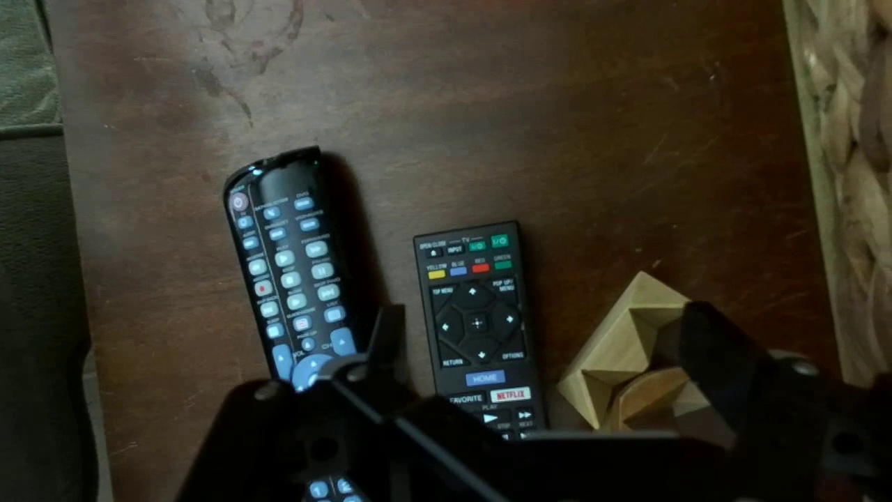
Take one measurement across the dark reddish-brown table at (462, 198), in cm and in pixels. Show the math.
Real span: about 34.2 cm
Edges: (82, 254), (803, 148)
Span in the image = sqrt((803 - 82)^2 + (254 - 148)^2) = 729 px
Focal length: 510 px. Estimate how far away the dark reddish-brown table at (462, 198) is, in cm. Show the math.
Distance from the camera = focal length * real span / span in the image = 510 * 34.2 / 729 = 23.9 cm
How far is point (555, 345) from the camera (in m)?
0.227
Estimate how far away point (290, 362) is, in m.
0.218
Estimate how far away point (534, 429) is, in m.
0.211
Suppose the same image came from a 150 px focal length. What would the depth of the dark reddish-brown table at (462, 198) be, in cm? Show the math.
Distance from the camera = focal length * real span / span in the image = 150 * 34.2 / 729 = 7.0 cm
